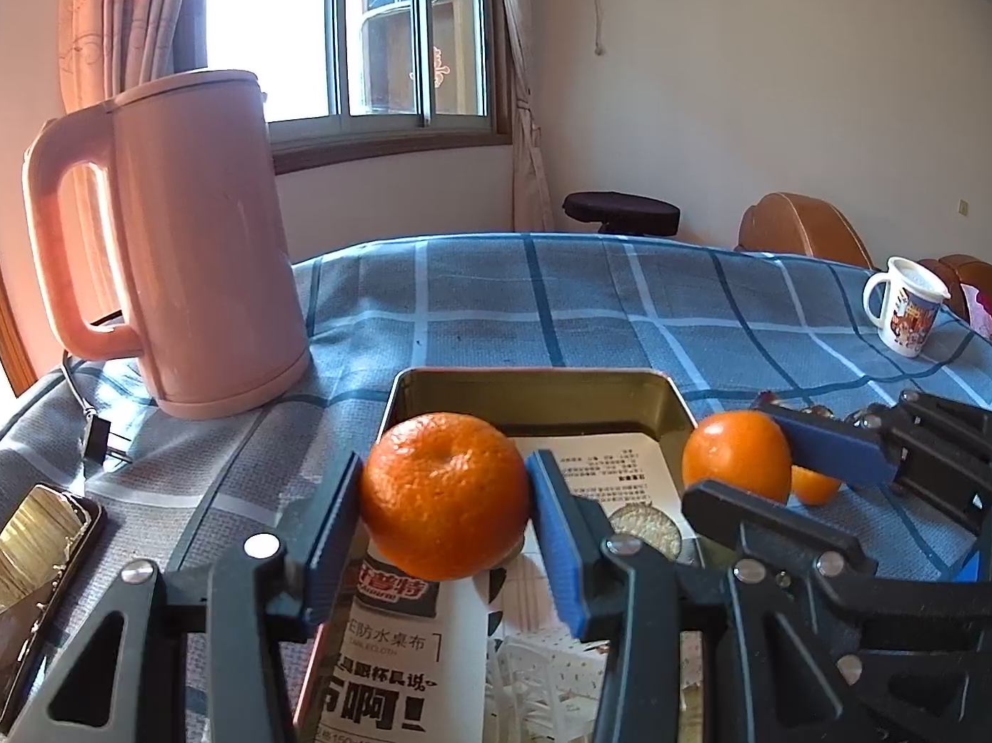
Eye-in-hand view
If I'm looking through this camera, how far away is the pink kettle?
20.5cm.
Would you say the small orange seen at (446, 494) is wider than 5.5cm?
no
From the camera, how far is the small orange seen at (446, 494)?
That's 9.8cm.
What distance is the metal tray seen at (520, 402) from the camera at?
It's about 24.0cm away.
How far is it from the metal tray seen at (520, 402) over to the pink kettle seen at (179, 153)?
My estimate is 24.9cm.
